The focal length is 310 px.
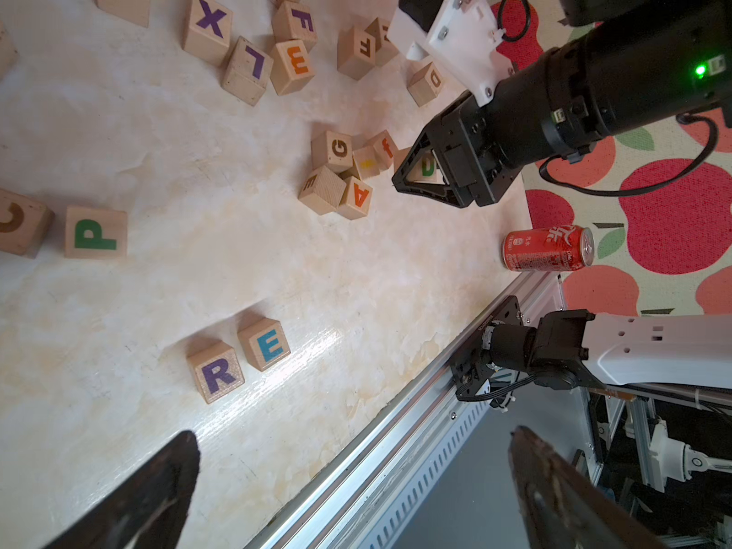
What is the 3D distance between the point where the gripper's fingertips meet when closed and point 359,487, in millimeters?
294

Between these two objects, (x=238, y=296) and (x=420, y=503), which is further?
(x=420, y=503)

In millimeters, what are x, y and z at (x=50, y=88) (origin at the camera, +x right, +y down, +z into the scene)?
(-204, -112, 184)

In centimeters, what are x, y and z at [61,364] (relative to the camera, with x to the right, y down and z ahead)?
(-19.5, 5.4, 18.6)

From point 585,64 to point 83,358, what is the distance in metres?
0.335

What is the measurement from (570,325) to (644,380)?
0.088 metres

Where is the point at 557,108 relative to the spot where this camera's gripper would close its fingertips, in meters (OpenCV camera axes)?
(0.110, -0.134, 0.078)

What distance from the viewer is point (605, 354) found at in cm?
36.8

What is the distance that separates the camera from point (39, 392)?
0.588ft

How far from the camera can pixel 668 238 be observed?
1.798ft

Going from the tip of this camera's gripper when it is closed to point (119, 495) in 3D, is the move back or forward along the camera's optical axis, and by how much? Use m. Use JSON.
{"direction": "back", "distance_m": 0.029}

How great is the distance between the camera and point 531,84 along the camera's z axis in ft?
0.590

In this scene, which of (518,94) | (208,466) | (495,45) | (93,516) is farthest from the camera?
(208,466)

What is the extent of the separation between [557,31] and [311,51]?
0.463 metres

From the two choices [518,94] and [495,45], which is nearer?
[518,94]

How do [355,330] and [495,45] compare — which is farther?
[355,330]

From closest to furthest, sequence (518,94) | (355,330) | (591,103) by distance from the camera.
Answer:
(591,103), (518,94), (355,330)

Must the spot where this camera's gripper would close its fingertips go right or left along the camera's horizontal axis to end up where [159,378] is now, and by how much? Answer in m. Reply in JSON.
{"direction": "left", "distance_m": 0.148}

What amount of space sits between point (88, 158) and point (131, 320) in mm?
107

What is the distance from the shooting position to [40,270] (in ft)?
0.591

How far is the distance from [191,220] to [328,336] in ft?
0.531

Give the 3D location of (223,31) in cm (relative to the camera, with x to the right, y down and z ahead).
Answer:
(-11.0, -17.4, 22.6)

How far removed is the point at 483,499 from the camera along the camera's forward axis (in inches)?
19.21

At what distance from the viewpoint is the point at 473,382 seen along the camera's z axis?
45.8 cm

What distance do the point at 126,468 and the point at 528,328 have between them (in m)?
0.470

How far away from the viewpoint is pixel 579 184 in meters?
0.600

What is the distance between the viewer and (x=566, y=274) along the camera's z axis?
68.2 centimetres
